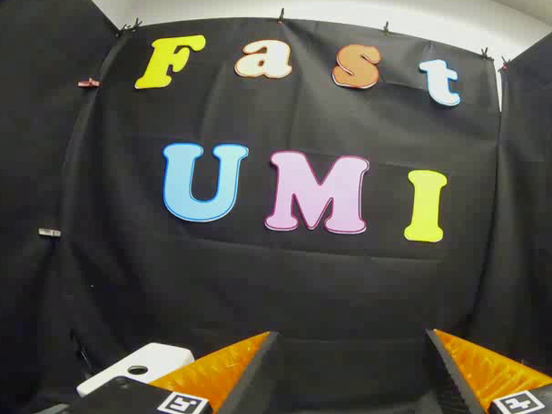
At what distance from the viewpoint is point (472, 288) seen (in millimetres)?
921

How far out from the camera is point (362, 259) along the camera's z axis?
955 millimetres

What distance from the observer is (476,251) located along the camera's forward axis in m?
0.93

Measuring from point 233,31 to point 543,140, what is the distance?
139.1cm

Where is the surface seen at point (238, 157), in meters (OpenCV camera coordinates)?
(-0.138, -0.196, 1.030)

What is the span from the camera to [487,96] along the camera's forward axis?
98.6cm

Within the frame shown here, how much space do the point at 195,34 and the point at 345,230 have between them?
1.21 m

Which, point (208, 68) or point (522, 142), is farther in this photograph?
point (208, 68)

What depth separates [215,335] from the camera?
953 mm

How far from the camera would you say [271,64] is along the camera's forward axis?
1087mm

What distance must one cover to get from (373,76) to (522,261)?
101.1cm

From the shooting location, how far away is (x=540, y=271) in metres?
0.67

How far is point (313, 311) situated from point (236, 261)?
1.049ft

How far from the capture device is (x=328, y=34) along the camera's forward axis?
3.580ft

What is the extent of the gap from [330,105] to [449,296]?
0.95 metres

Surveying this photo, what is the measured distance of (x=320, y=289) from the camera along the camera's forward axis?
94.9 centimetres

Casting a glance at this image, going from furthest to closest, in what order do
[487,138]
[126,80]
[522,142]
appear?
1. [126,80]
2. [487,138]
3. [522,142]

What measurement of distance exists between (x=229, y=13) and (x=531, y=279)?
1850mm

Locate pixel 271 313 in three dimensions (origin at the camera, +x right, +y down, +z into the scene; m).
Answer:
(-0.030, 0.408, 0.949)

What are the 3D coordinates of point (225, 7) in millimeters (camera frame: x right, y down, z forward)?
(-349, -1133, 1171)

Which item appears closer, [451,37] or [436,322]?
[436,322]

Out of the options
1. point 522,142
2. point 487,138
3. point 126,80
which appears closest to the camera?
point 522,142

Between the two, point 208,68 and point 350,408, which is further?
point 208,68
